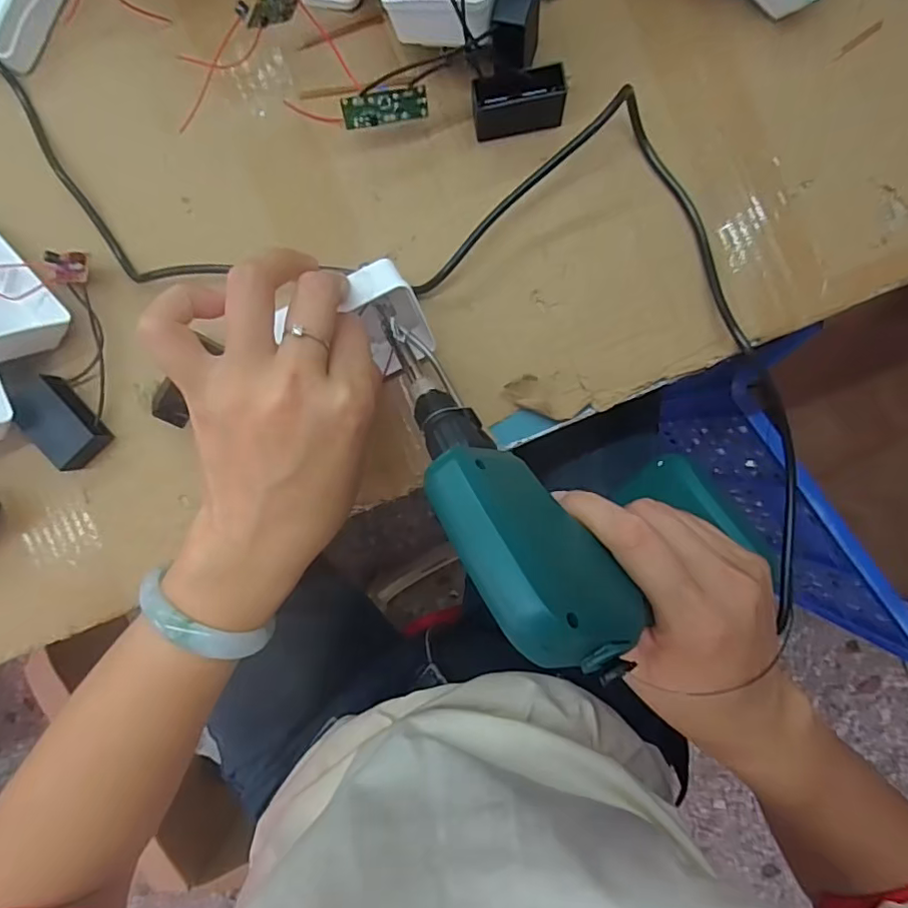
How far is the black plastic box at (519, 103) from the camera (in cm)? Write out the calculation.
Endpoints: (472, 110), (567, 92)
True span ≈ 5.2 cm
Span in the image = √((567 − 472)² + (110 − 92)²) = 97 px
Focal length ≈ 560 px
Depth = focal length × true span / span in the image = 560 × 5.2 / 97 = 30.0 cm
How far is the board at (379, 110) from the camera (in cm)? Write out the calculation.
Endpoints: (341, 114), (427, 100)
True span ≈ 4.6 cm
Span in the image = √((427 − 341)² + (114 − 100)²) = 87 px
Depth = focal length × true span / span in the image = 560 × 4.6 / 87 = 29.6 cm
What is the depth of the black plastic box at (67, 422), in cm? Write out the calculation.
Endpoints: (16, 380), (90, 463)
True span ≈ 6.3 cm
Span in the image = √((90 − 16)² + (463 − 380)²) = 111 px
Depth = focal length × true span / span in the image = 560 × 6.3 / 111 = 31.8 cm
